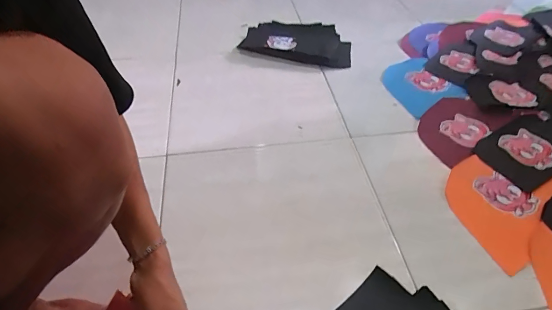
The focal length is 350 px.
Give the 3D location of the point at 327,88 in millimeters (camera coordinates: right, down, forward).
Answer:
(126, -162, 870)

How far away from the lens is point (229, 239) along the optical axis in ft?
1.966

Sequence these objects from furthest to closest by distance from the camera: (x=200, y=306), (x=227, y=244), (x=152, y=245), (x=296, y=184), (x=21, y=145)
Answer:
1. (x=296, y=184)
2. (x=227, y=244)
3. (x=200, y=306)
4. (x=152, y=245)
5. (x=21, y=145)

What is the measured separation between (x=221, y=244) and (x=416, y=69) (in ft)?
2.281

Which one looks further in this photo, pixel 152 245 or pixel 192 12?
pixel 192 12

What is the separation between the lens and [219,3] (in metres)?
1.096

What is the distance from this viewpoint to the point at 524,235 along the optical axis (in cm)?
59.8

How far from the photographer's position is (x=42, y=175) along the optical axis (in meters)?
0.229

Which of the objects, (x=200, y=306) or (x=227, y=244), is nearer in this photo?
(x=200, y=306)

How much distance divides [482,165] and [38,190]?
2.307 feet

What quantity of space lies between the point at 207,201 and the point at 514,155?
620mm

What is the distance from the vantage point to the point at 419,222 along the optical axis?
2.037ft

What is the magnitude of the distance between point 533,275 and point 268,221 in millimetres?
414

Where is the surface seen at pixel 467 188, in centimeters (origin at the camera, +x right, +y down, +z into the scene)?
(35.6, 6.2, 65.7)

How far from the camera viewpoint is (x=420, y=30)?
42.38 inches

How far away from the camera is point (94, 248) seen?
592 mm

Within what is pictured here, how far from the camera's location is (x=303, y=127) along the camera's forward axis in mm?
783

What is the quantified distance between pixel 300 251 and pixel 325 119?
0.337 metres

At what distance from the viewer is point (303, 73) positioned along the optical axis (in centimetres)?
90.5

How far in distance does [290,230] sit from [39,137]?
44.8 centimetres

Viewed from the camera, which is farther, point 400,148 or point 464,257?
point 400,148

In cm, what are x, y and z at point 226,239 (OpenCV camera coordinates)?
(-8.4, 14.3, 59.9)

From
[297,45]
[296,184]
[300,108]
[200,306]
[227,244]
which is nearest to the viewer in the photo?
[200,306]
